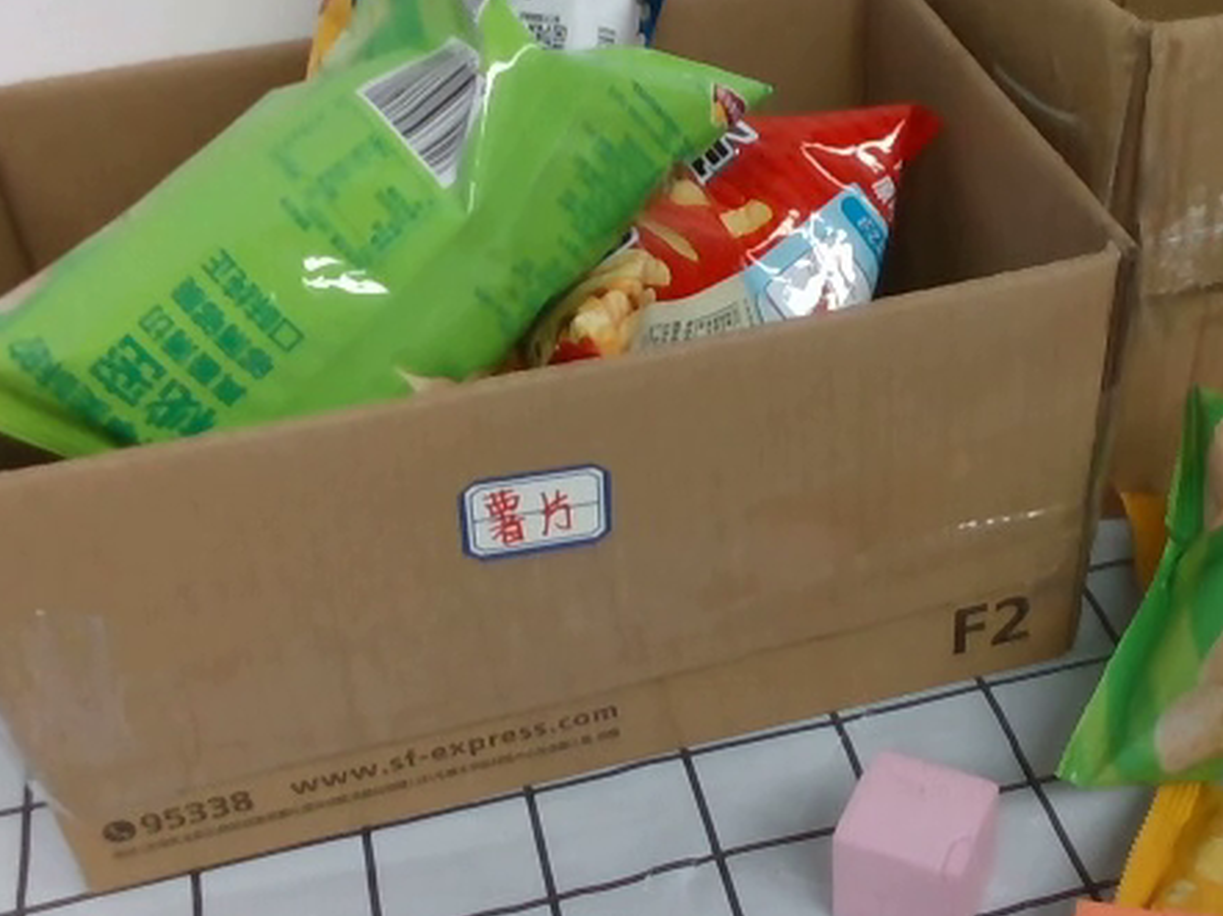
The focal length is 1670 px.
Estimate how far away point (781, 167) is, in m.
0.53
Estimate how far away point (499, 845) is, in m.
0.48
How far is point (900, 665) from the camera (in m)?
0.51
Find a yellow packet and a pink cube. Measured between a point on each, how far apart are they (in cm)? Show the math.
Yellow packet: pixel (1207, 845), depth ≈ 44.9 cm
Pink cube: pixel (914, 853), depth ≈ 43.4 cm
Gap across the image ≈ 8.0 cm
Depth gap = 44.9 - 43.4 = 1.5 cm
Straight-line distance = √(gap across the image² + depth gap²) = √(8.0² + 1.5²) = 8.1 cm
